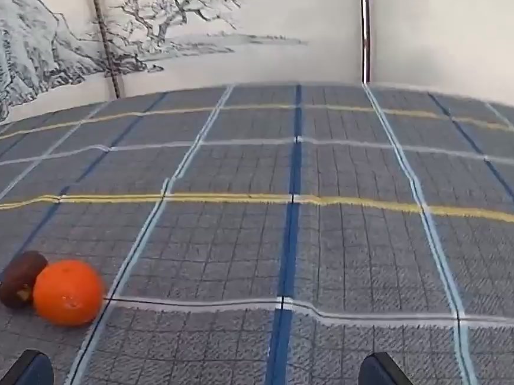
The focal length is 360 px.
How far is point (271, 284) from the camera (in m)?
0.209
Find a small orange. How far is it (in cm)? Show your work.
Pixel: (70, 290)
Endpoints: (68, 259), (68, 326)
Apparent size = 326 - 259 = 67 px
Physical size ≈ 3.8 cm
Depth = focal length * physical size / apparent size = 360 * 3.8 / 67 = 20.4 cm
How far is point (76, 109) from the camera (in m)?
0.574
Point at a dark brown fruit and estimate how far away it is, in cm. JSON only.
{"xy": [17, 284], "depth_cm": 20.5}
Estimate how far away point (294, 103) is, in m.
0.436
